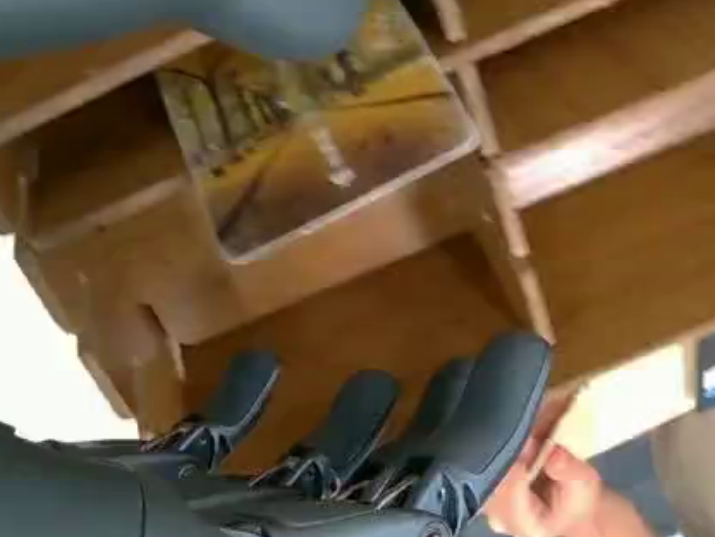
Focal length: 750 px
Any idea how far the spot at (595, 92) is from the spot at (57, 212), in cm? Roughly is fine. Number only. 12
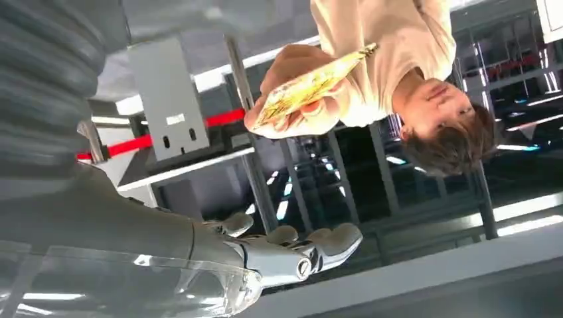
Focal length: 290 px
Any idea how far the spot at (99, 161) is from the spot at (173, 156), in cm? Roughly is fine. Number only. 39
